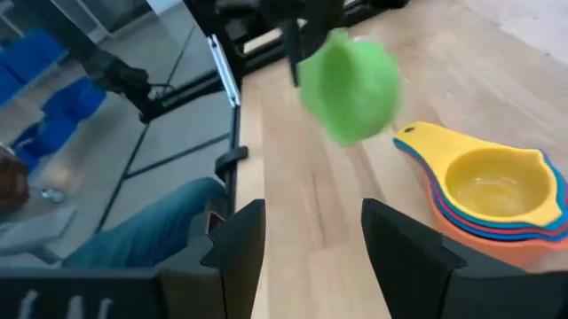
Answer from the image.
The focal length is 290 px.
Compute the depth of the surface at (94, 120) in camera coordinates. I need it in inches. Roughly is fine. It's 155in away.
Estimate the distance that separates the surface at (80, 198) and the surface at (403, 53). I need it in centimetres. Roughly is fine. It's about 303cm.
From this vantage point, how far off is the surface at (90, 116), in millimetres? 3933mm or so.
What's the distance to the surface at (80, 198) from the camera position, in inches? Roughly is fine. Depth: 103in.
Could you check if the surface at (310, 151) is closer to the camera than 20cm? No
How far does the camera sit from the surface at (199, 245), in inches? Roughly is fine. Roughly 3in.
